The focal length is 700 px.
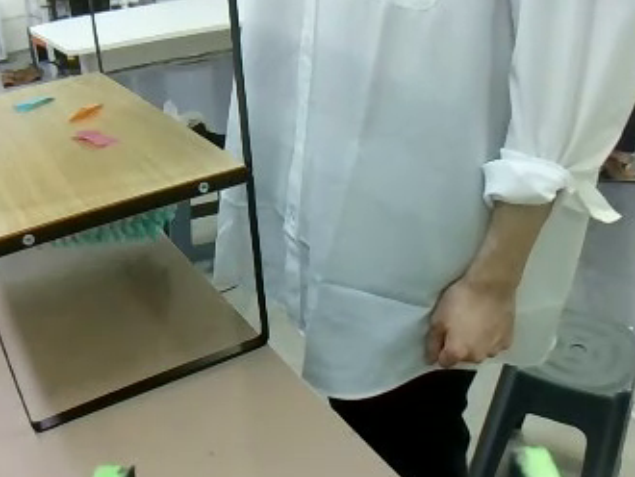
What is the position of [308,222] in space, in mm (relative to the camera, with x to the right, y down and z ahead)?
(-9, -17, 735)

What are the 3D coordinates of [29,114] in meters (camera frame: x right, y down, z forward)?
(-0.292, -0.130, 0.659)

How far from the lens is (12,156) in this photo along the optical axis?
0.554 metres

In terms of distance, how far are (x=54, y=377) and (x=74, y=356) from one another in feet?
0.103

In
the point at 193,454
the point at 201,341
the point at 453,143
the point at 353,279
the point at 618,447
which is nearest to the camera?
the point at 193,454

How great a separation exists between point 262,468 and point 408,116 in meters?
0.347

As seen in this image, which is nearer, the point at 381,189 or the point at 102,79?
the point at 381,189

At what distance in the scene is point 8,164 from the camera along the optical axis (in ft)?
1.761

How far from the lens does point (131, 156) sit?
532 millimetres

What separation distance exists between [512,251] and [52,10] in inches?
190.88

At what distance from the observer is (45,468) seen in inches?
17.70

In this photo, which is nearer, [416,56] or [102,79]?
[416,56]

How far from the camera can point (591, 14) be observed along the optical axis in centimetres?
54.4

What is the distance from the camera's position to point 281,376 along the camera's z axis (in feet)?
1.781

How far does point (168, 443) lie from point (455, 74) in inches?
15.63

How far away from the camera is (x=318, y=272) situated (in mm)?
740

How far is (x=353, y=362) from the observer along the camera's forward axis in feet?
2.478

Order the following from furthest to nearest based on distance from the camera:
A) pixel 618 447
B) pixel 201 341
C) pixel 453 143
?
pixel 618 447, pixel 453 143, pixel 201 341

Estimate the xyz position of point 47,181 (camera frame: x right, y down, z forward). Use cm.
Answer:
(-20.4, -4.5, 49.7)

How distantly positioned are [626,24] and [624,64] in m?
0.038

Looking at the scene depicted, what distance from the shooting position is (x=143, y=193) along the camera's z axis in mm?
469

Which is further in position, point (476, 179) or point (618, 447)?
point (618, 447)

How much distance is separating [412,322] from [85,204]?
0.388 metres
